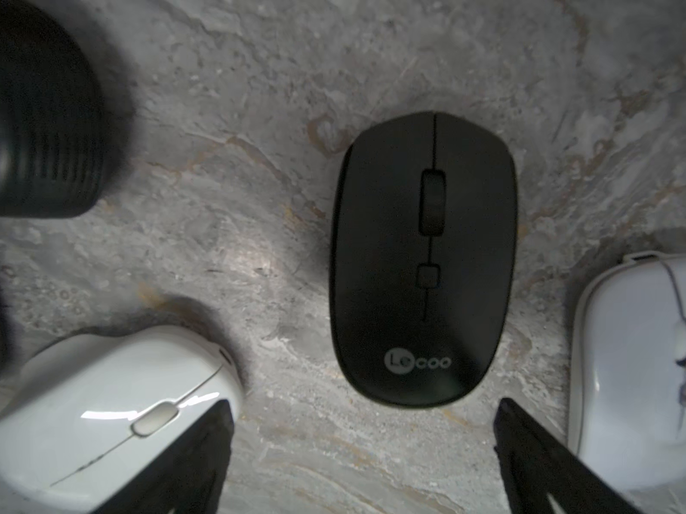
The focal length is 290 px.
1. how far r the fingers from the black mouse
6 cm.
